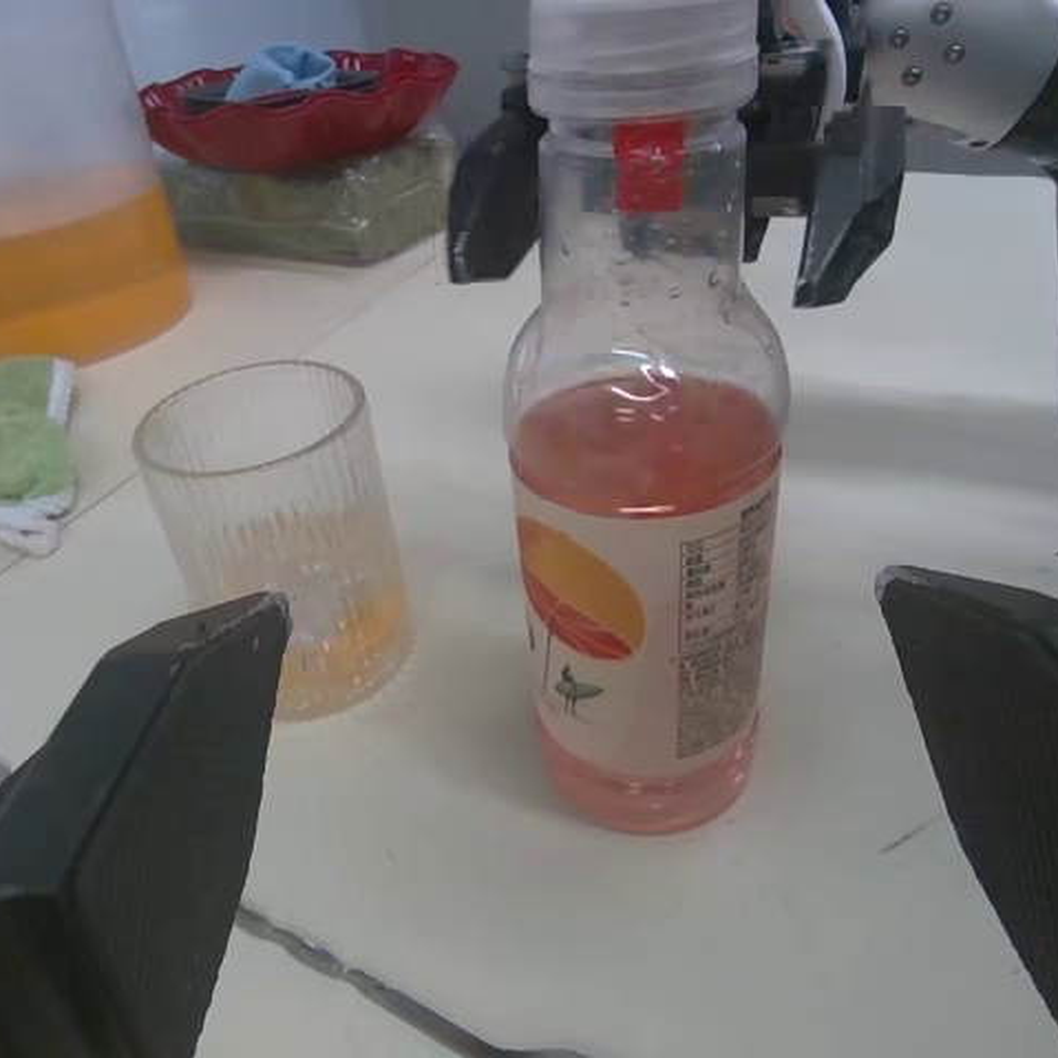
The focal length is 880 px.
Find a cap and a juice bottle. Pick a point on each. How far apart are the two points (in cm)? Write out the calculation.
Cap: at (606, 56), depth ~ 14.1 cm
Juice bottle: at (646, 381), depth ~ 17.2 cm
Offset in the image plane ~ 4.9 cm
Depth offset = 17.2 - 14.1 = 3.1 cm
Total distance = sqrt(offset in the image plane**2 + depth offset**2) = sqrt(4.9**2 + 3.1**2) = 5.8 cm
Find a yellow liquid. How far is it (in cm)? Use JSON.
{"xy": [51, 266], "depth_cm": 47.9}
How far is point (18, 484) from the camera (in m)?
0.377
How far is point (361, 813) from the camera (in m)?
0.248
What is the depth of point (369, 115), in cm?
56.5
